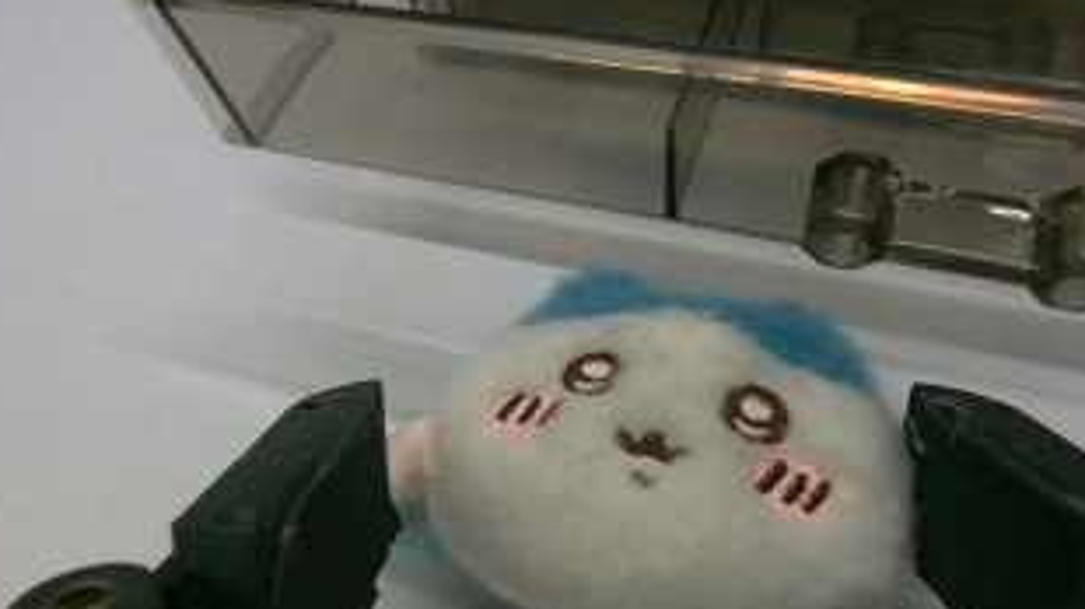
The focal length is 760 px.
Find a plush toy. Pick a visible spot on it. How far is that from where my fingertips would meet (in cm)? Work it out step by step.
Where the fingertips would meet: pixel (636, 425), depth ≈ 11.2 cm
Plush toy: pixel (659, 488), depth ≈ 8.8 cm
Ahead = object depth - fingertip depth = 8.8 - 11.2 = -2.4 cm
Right of the fingertips ≈ 0.1 cm
Down from the fingertips ≈ 0.6 cm
Distance = √(ahead² + right² + down²) = √((-2.4)² + 0.1² + 0.6²) = 2.5 cm
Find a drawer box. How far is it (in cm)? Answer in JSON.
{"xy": [813, 120], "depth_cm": 8.6}
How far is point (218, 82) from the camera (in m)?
0.116
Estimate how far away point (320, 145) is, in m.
0.123
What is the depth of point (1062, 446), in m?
0.074
